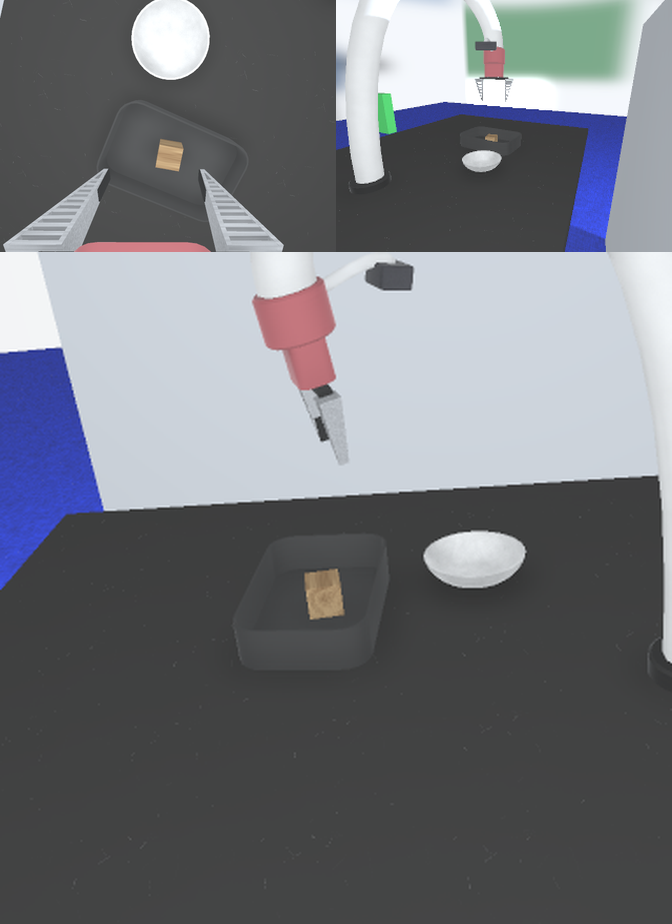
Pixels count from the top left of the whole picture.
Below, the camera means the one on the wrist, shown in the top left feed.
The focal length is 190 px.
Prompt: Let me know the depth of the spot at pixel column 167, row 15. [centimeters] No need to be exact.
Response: 31 centimeters.

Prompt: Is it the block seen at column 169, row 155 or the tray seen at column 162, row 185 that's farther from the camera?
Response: The tray.

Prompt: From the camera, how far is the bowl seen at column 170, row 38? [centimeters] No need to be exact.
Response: 32 centimeters.

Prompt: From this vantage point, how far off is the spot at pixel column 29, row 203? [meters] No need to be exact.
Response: 0.37 meters.

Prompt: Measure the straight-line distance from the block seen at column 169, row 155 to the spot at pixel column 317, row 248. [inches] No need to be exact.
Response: 15 inches.

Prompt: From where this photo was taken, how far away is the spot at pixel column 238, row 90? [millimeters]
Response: 341 millimeters.

